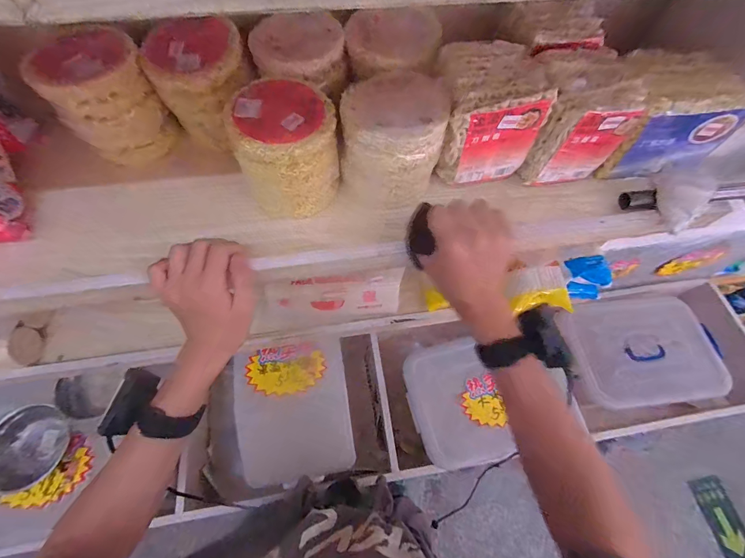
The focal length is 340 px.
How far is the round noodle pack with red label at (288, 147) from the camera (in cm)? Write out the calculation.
Endpoints: (283, 78), (283, 218)
Real span ~ 16.1 cm
Span in pixels = 218 - 78 = 140 px
Distance from the camera = focal length * real span / span in pixels = 340 * 16.1 / 140 = 39.1 cm
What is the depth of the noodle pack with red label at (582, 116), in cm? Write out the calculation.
Endpoints: (580, 49), (580, 179)
Real span ~ 16.3 cm
Span in pixels = 179 - 49 = 130 px
Distance from the camera = focal length * real span / span in pixels = 340 * 16.3 / 130 = 42.6 cm
